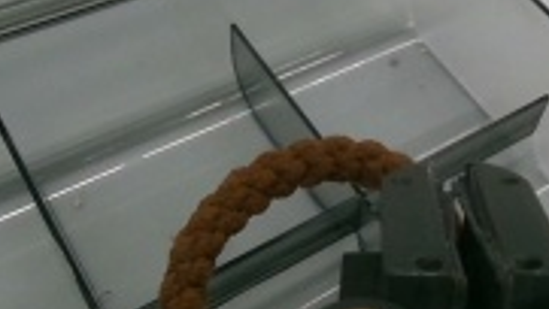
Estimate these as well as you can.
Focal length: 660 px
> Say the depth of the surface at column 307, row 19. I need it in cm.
20 cm
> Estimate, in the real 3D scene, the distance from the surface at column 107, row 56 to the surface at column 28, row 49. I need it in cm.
2 cm
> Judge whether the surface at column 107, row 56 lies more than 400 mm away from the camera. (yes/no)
no
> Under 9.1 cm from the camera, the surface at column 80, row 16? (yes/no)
no
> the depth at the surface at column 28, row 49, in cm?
15 cm
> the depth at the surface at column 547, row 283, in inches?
3 in
